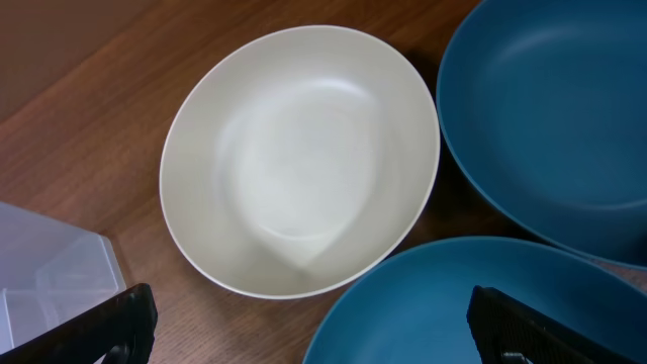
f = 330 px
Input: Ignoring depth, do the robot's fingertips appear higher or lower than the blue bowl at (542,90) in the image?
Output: lower
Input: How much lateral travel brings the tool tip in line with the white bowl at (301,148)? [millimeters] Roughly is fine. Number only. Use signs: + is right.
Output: -17
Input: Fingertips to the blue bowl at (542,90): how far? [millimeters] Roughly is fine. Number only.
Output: 244
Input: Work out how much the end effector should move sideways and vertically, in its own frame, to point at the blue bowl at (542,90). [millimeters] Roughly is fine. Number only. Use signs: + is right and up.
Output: 164, 32
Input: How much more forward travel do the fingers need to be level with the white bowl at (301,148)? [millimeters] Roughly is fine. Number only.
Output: 192
